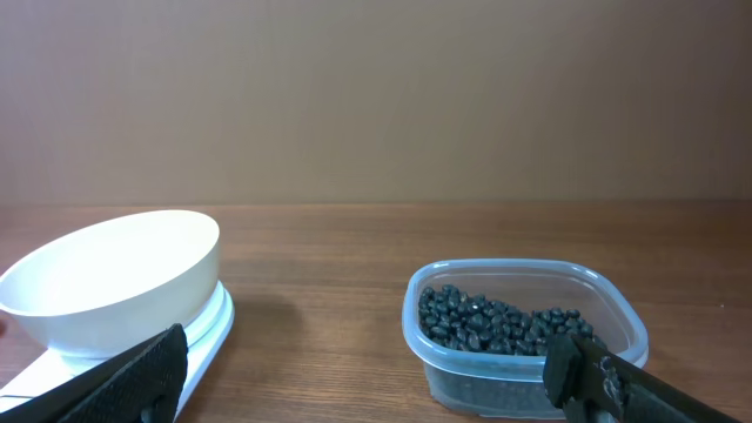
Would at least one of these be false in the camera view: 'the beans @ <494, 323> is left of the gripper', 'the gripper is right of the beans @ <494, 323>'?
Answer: yes
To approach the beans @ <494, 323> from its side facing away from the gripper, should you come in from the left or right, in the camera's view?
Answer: right
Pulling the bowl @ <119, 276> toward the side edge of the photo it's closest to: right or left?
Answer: left
